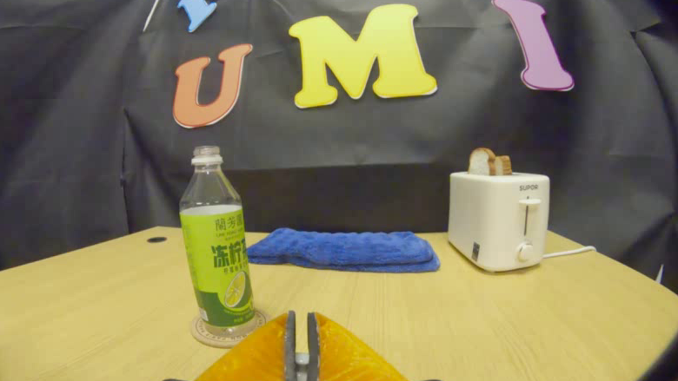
[request] What's the depth of point [369, 171] in this frame? Round it. Say it as you would aloud.
[reply] Twenty-five inches
[request] Depth estimate for point [212, 350], please. Round it. Say it as you would aloud.
[reply] Eight inches
[request] Figure out whether point [277, 64] or point [301, 280] is nearer the camera.
[reply] Point [301, 280]
[request] how far away is point [452, 195] from the camera in this shot
Round it. Say it as you would aloud.
[reply] Twenty-one inches
[request] Please determine whether point [136, 41] is closer to the camera than point [423, 202].
[reply] No
[request] Determine the distance from point [369, 171] to point [452, 195]. Round it. Say it as you would aloud.
[reply] Eight inches
